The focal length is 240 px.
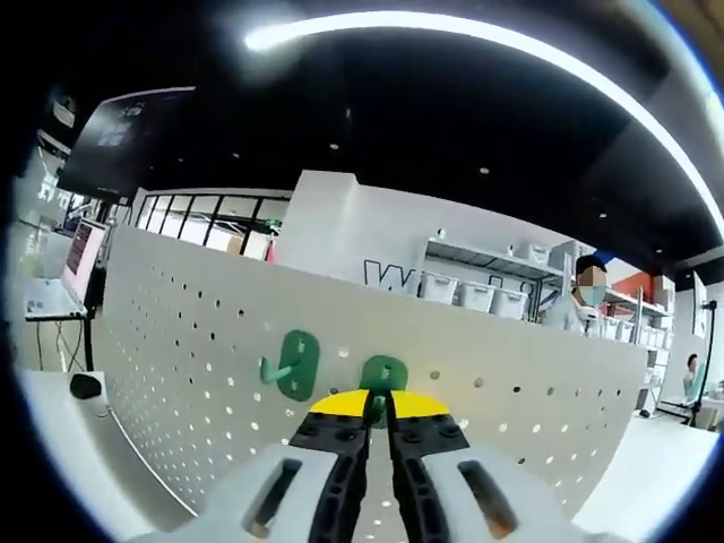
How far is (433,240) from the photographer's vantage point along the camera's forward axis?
2082 mm

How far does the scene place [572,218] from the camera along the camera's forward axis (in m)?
2.26

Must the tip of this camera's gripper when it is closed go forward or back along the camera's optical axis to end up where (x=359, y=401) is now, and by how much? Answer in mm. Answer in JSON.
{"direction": "back", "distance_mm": 34}

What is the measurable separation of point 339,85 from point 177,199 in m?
5.04

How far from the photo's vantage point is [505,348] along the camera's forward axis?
0.376ft

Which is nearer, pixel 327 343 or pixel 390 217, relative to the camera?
pixel 327 343

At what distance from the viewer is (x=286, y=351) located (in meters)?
0.13

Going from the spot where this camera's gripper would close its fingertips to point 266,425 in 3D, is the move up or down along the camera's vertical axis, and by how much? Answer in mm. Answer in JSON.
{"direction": "down", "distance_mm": 46}

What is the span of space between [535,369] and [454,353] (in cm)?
5.3

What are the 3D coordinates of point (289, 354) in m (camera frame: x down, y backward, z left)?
(0.046, -0.132, 0.052)

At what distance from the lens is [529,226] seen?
2583 mm

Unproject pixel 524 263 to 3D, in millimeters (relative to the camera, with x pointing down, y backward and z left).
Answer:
(-142, -2052, -1479)

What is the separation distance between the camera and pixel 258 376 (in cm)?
13.4

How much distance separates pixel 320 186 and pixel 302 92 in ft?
4.13

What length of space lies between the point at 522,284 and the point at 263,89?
362.5 centimetres

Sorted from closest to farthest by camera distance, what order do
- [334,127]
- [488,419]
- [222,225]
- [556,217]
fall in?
1. [488,419]
2. [334,127]
3. [556,217]
4. [222,225]

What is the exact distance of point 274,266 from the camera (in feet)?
0.47

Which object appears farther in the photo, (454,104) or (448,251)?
(448,251)

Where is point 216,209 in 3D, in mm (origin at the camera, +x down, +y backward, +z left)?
(-1328, -3826, 3122)

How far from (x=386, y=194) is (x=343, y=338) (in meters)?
2.94

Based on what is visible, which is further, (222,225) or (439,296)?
(222,225)

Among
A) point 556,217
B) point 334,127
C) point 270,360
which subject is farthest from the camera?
point 556,217

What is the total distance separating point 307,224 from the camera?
269.0 cm

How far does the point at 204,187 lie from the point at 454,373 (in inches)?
215.59

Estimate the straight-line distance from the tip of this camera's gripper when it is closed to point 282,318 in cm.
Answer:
7.5

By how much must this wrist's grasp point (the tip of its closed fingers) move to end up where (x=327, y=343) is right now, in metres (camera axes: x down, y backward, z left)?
(-0.018, -0.003, 0.038)

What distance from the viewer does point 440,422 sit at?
7.6cm
